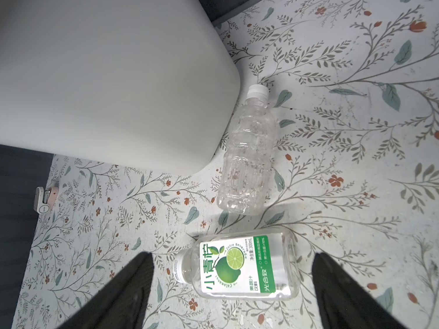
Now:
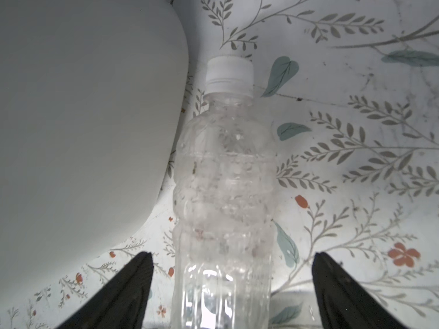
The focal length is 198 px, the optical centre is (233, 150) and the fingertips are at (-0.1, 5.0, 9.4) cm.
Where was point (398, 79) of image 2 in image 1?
[335, 100]
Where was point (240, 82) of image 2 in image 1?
[261, 95]
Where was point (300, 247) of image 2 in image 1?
[286, 180]
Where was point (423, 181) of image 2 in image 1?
[345, 144]
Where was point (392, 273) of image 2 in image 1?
[330, 190]
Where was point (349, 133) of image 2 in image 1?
[313, 124]
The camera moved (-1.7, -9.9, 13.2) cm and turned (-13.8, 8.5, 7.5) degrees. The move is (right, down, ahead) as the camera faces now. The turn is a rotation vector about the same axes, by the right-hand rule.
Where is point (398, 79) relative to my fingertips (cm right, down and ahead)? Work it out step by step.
In image 1: (335, 100)
Lens distortion: small
Corrected for the turn = (335, 100) rotated by (13.8, -8.5, -7.5) degrees = (298, 38)
Disparity in x = 298 - 398 = -100 px
Pixels from centre = 298 - 233 = 65 px
Depth = (focal length * move right - pixels from centre * move ahead) / disparity = (198 * (-1.7) - 65 * 13.2) / (-100) = (-336.6 - 858) / (-100) = -1194.6 / (-100) = 11.9 cm
Right of the camera ~ 10.0 cm
Down from the camera ~ -4.1 cm
Offset = (right, down, depth) - fingertips = (10.0, -4.1, 11.9) - (-0.1, 5.0, 9.4) = (10.1, -9.1, 2.5) cm
If I closed now, would that point be between the fingertips? no
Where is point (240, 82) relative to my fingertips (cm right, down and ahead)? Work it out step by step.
In image 1: (261, 95)
Lens distortion: small
Corrected for the turn = (261, 95) rotated by (13.8, -8.5, -7.5) degrees = (221, 38)
Disparity in y = 38 - 82 = -44 px
Pixels from centre = 38 - 150 = -112 px
Depth = (focal length * move down - pixels from centre * move ahead) / disparity = (198 * (-9.9) - (-112) * 13.2) / (-44) = (-1960.2 - (-1478.4)) / (-44) = -481.8 / (-44) = 11.0 cm
Right of the camera ~ 0.4 cm
Down from the camera ~ -3.5 cm
Offset = (right, down, depth) - fingertips = (0.4, -3.5, 11.0) - (-0.1, 5.0, 9.4) = (0.5, -8.5, 1.6) cm
If I closed now, would that point be between the fingertips? no
